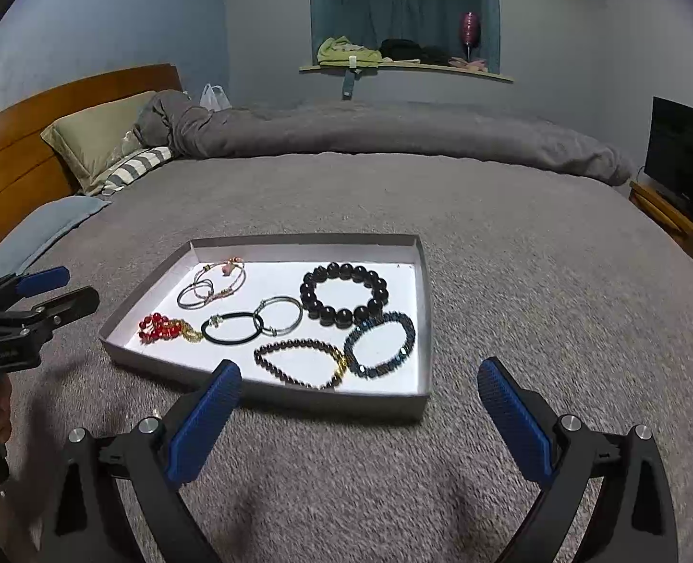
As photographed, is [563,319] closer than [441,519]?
No

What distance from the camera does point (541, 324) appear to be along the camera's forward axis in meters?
0.225

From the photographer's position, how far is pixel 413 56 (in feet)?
5.607

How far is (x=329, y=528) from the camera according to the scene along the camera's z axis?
0.117 meters

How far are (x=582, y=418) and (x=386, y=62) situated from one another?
232.5 cm

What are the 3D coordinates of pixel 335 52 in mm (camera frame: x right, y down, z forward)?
(-95, -1697, 1712)

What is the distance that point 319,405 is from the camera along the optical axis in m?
0.171

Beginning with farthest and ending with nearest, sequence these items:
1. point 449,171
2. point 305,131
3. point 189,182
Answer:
point 305,131, point 189,182, point 449,171

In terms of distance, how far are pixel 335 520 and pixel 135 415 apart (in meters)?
0.171

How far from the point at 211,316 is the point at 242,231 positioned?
0.197m

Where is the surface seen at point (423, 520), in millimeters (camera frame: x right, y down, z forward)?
(40, 129, 116)

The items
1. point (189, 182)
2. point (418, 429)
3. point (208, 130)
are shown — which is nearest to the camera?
point (418, 429)

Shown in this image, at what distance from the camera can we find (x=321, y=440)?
162 mm

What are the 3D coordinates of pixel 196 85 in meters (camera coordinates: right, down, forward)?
(-1.075, -1.378, 1.546)

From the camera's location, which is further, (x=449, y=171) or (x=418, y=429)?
(x=449, y=171)

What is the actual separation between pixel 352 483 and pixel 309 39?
8.162 ft

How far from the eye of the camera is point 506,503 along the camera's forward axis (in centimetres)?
11.4

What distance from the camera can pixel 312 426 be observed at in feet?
0.566

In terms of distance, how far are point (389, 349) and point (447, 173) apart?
1.648 ft

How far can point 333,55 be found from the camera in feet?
5.640

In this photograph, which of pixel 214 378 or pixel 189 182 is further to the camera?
pixel 189 182

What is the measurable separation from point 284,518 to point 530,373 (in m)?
0.195

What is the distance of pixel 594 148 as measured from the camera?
579 millimetres
